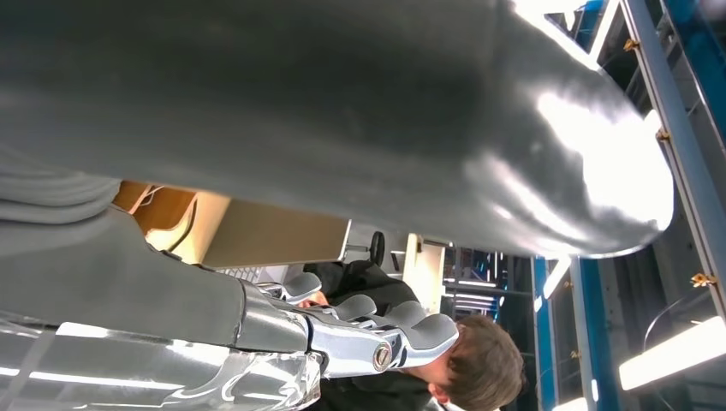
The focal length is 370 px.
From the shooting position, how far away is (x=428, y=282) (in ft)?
9.735

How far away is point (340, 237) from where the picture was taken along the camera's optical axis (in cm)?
41.7

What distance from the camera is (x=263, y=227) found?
499 mm

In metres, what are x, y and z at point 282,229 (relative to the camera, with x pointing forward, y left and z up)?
(0.477, 0.102, -0.025)

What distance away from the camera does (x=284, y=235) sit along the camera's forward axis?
0.468 meters

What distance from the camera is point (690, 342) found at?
2107mm

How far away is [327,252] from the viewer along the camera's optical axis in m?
0.416

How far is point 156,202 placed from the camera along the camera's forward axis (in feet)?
1.004

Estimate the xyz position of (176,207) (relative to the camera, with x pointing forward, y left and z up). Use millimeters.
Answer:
(305, 153, 2)

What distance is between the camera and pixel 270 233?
1.592 ft

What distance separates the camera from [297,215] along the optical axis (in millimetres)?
476
